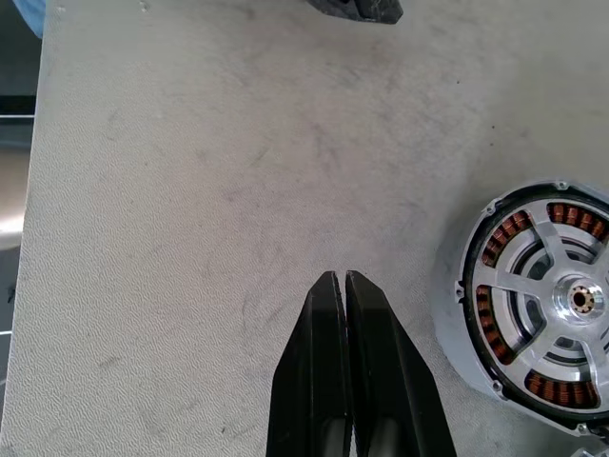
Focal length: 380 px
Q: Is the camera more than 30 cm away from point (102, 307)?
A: no
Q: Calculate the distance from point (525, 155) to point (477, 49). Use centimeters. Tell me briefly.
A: Just about 6.3 cm.
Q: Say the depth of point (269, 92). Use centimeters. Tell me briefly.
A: Around 17.2 cm.
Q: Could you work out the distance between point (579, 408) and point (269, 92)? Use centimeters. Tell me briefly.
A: Estimated: 17.2 cm.
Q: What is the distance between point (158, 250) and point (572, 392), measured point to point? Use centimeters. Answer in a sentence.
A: It's about 15.8 cm.
